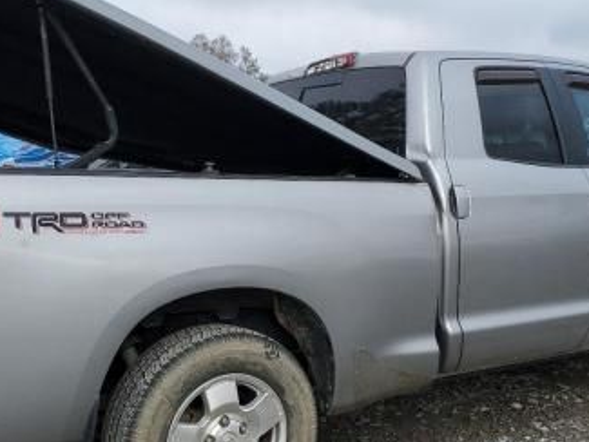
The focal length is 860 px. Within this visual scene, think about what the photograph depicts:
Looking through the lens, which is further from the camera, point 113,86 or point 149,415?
point 113,86

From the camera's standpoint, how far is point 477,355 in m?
3.67

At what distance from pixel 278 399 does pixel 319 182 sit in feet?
2.73

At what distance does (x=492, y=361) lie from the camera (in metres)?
3.76

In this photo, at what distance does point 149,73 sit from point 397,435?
2.08 meters

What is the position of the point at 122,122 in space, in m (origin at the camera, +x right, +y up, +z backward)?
(-0.87, 0.49, -4.39)

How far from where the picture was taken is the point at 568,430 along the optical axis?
4.23 meters

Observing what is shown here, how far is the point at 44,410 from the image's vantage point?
269 centimetres

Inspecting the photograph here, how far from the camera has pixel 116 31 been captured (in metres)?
2.92

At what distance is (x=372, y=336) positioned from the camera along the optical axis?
3.37 metres

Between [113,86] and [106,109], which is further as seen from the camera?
[113,86]

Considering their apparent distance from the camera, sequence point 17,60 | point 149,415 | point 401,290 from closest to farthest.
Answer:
point 149,415
point 401,290
point 17,60

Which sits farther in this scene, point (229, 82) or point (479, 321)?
point (479, 321)

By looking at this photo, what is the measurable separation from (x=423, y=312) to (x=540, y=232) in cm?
73

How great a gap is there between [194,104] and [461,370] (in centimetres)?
167

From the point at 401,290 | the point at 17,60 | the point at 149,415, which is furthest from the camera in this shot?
the point at 17,60

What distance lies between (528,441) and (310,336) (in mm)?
1453

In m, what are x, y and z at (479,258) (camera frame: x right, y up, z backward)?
(0.78, -0.16, -3.62)

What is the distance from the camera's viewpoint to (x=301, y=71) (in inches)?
183

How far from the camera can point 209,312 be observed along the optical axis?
10.5 feet

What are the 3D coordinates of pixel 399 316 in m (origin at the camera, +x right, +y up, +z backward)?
(0.42, -0.38, -3.43)

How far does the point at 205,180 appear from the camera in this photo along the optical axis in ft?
9.86

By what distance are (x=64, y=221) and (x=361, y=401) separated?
144 centimetres
